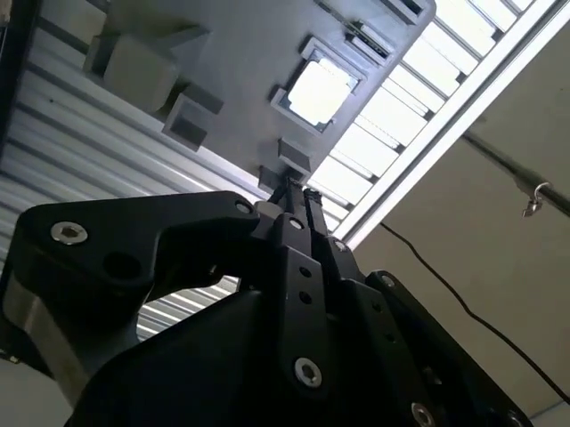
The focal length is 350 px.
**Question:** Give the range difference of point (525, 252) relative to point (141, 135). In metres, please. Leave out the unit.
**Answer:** 1.09

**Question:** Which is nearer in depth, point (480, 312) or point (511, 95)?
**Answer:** point (511, 95)

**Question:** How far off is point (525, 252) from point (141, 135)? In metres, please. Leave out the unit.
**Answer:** 1.59

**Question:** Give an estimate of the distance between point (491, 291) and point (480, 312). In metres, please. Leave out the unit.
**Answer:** 0.14

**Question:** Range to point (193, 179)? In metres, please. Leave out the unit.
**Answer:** 0.36

